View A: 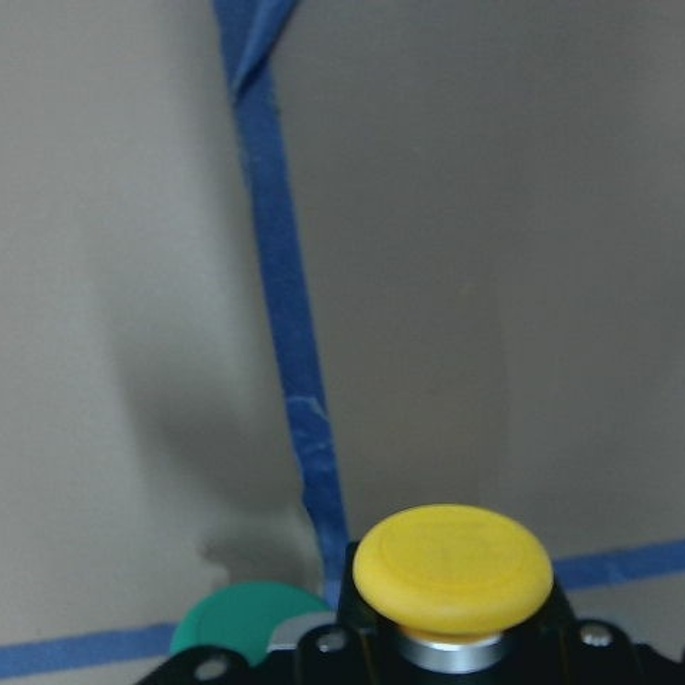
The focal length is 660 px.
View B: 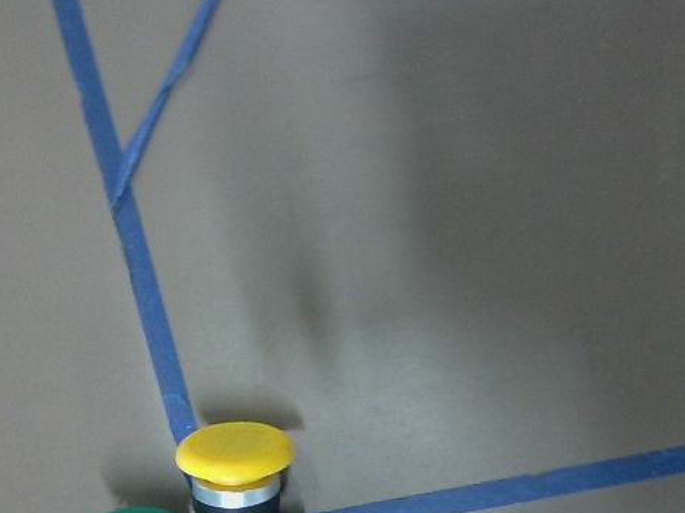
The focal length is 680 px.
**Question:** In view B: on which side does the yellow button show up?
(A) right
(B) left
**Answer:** (B)

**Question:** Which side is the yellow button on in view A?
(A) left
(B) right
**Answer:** (B)

